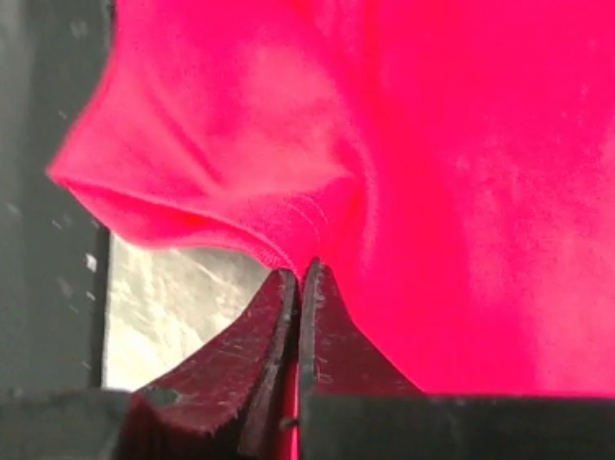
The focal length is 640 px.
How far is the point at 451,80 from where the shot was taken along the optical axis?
198 mm

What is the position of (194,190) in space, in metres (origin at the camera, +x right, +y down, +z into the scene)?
(-0.033, -0.012, 0.188)

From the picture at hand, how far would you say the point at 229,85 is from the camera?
0.645 ft

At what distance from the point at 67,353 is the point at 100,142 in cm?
10.2

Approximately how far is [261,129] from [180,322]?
9.1 centimetres

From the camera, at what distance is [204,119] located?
0.198 meters

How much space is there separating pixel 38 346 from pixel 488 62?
0.686 ft

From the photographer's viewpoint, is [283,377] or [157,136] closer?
[283,377]

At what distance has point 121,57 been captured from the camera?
21.7 cm

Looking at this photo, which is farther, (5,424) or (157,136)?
(157,136)

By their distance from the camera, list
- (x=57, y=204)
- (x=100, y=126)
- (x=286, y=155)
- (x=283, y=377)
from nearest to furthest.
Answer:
(x=283, y=377) → (x=286, y=155) → (x=100, y=126) → (x=57, y=204)

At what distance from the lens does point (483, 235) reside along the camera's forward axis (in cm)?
19.9

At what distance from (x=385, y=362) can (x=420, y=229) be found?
11.9 centimetres

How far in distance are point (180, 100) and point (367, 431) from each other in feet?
0.596

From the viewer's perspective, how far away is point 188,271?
0.798ft

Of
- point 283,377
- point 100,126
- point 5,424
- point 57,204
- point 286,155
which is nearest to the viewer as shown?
point 5,424

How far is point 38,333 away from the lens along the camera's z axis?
0.885 feet

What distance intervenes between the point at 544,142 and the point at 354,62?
64mm

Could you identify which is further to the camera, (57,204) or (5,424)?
(57,204)

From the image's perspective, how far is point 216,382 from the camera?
8.2cm

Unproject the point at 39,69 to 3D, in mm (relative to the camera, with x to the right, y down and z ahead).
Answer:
(-108, -65, 258)

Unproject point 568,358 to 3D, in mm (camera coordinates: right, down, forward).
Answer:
(79, 39, 193)

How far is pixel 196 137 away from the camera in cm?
19.8
